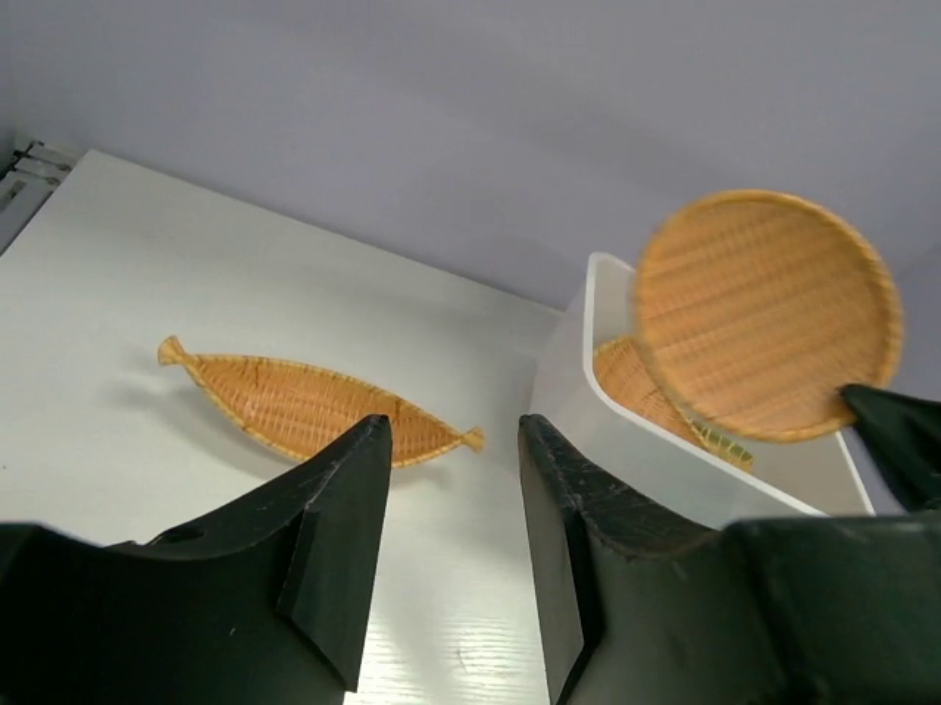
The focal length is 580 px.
(1) Camera distance of the leaf-shaped wicker plate located at (302, 406), in millimeters?
Solution: 530
(2) Relative to the gripper, how far over to the left or right is the leaf-shaped wicker plate located at (302, 406), in millimeters?
Solution: left 152
